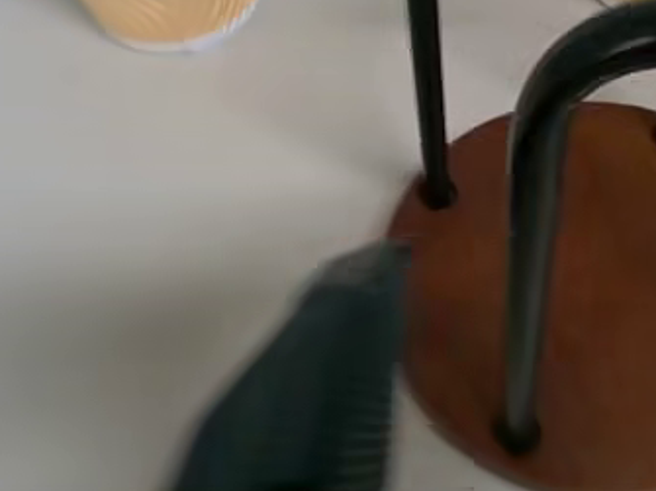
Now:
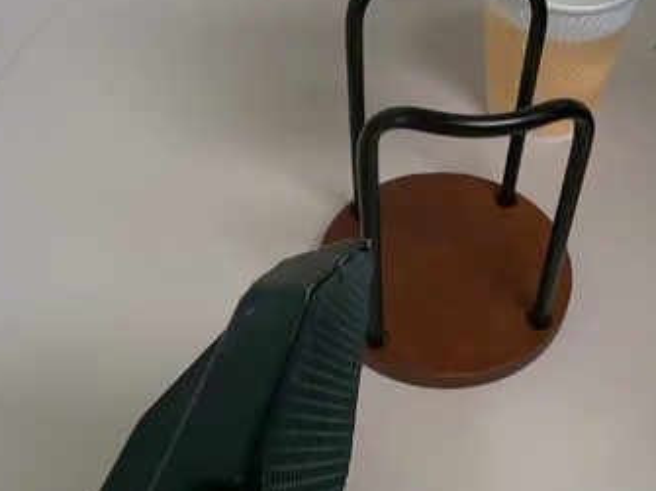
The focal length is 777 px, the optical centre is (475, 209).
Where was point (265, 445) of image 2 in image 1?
on the gripper
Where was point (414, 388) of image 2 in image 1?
out of view
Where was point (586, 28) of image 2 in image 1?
out of view
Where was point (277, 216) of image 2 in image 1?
[294, 218]
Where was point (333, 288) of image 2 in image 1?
on the gripper
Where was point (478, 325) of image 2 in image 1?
out of view
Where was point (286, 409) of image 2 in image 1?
on the gripper
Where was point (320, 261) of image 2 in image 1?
on the gripper
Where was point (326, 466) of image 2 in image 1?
on the gripper
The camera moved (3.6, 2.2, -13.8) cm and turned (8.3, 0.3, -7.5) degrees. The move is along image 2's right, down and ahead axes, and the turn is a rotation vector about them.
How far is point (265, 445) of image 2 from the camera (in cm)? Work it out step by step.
Match in image 1: it moves with the camera, so can't triangulate
Estimated depth ≈ 6.3 cm
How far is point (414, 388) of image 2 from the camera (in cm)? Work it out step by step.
Match in image 1: out of view, so can't triangulate
Estimated depth ≈ 29.0 cm
